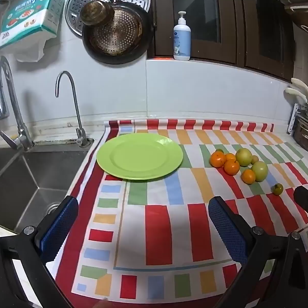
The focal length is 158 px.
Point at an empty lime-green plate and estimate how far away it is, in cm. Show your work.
Position in the image: (140, 157)
Edge pixels: (96, 156), (183, 156)
Size in the image = 183 − 96 = 87 px
True size ≈ 21.8 cm
Distance from the camera = focal length × true size ÷ size in the image = 158 × 21.8 ÷ 87 = 39.6 cm
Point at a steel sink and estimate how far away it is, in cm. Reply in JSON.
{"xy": [17, 181], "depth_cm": 47.1}
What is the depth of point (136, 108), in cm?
54.7
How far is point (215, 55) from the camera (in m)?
0.479
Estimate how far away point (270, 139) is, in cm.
49.0
